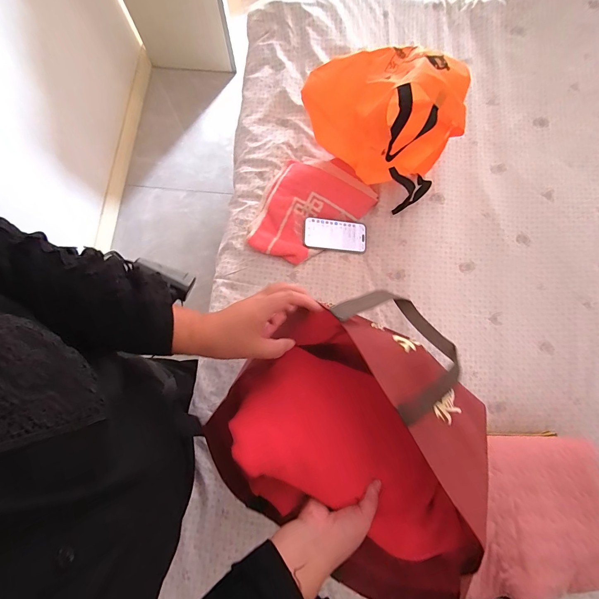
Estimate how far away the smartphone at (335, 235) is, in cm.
79.4
